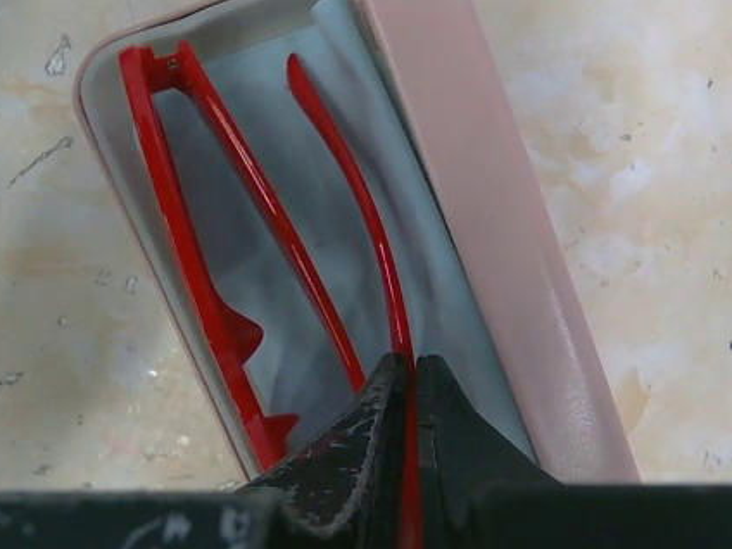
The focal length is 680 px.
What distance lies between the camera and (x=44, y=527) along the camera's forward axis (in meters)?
0.034

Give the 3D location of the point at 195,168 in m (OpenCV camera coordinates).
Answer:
(-0.041, -0.026, 0.169)

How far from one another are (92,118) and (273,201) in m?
0.045

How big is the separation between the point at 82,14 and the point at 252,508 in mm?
168

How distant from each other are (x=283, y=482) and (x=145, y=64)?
10.2cm

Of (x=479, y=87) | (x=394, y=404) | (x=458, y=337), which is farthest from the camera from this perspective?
(x=458, y=337)

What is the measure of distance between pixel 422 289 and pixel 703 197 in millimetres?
89

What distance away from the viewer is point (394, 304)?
0.160 meters

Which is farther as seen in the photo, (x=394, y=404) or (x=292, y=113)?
(x=292, y=113)

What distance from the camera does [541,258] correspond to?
0.319 feet

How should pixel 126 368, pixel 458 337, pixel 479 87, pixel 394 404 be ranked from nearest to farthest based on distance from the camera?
1. pixel 479 87
2. pixel 394 404
3. pixel 458 337
4. pixel 126 368

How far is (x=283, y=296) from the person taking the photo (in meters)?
0.173

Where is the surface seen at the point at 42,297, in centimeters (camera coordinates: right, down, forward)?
(-8.1, 0.6, 17.7)

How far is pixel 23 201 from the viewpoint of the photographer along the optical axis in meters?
0.174

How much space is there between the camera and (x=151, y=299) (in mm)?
178

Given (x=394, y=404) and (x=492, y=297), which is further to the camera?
(x=394, y=404)

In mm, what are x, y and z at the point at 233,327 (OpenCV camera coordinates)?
(-31, 13, 166)

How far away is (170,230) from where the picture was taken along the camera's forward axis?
16.1 centimetres

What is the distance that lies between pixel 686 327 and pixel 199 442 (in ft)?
0.456

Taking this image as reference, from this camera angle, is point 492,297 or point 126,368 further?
point 126,368

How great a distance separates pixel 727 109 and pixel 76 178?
175mm

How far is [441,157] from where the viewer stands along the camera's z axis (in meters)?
0.096

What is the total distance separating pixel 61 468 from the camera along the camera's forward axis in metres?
0.181
